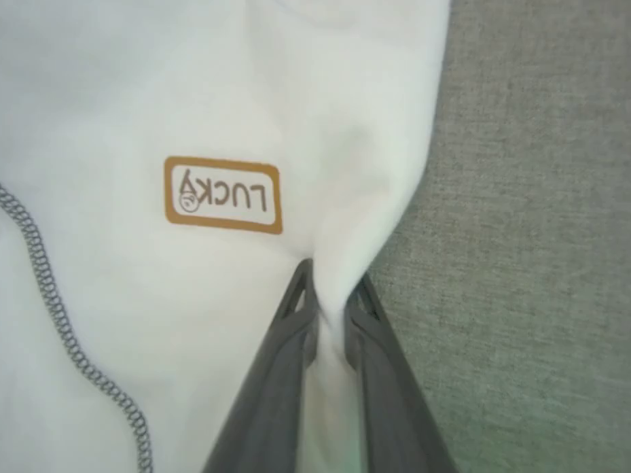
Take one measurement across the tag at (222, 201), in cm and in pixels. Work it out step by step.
Real span: about 2.2 cm
Opposite edges: (220, 227), (227, 160)
Span in the image = sqrt((227 - 220)^2 + (227 - 160)^2) = 67 px
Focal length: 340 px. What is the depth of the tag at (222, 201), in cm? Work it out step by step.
Distance from the camera = focal length * real span / span in the image = 340 * 2.2 / 67 = 11.2 cm
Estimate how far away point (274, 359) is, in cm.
6.8
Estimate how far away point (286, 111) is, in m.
0.105
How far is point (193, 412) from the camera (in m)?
0.104
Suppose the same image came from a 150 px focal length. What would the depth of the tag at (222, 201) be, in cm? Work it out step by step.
Distance from the camera = focal length * real span / span in the image = 150 * 2.2 / 67 = 4.9 cm
